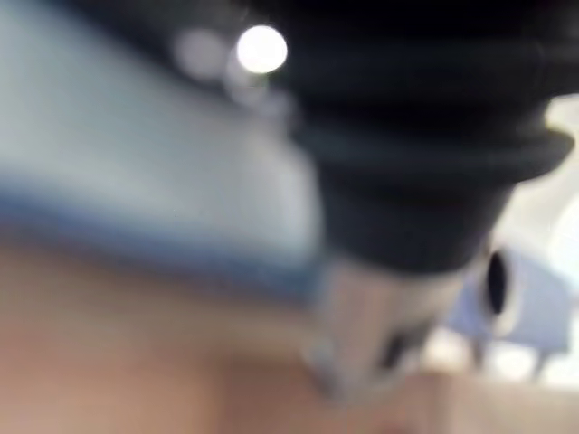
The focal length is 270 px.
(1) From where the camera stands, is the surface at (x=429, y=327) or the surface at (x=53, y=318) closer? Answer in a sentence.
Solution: When the surface at (x=429, y=327) and the surface at (x=53, y=318) are compared by distance to the camera, the closer is the surface at (x=429, y=327).
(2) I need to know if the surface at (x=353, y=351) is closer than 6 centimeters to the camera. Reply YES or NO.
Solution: NO
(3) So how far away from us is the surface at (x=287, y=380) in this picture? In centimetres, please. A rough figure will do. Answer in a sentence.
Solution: Measured from the camera, the surface at (x=287, y=380) is 12 centimeters away.
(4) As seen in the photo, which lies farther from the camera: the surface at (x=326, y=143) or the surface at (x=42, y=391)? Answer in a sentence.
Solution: Ranking the surface at (x=326, y=143) and the surface at (x=42, y=391) by depth, the farther comes out as the surface at (x=42, y=391).
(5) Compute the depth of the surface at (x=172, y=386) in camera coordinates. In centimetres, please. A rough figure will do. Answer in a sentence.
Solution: Along the camera's viewing axis, the surface at (x=172, y=386) is 11 centimeters out.
